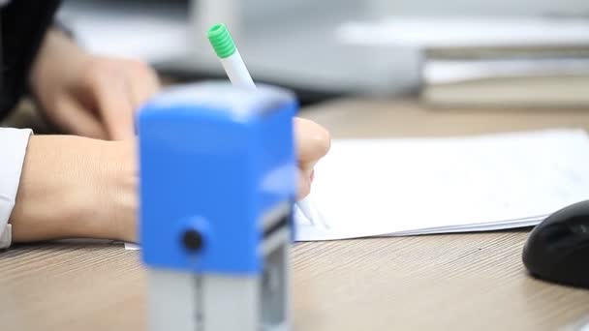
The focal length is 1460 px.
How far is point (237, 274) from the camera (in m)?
0.762
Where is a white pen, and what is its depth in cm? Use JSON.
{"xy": [241, 78], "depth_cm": 89.7}
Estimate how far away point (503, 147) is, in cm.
123.8
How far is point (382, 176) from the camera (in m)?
1.133
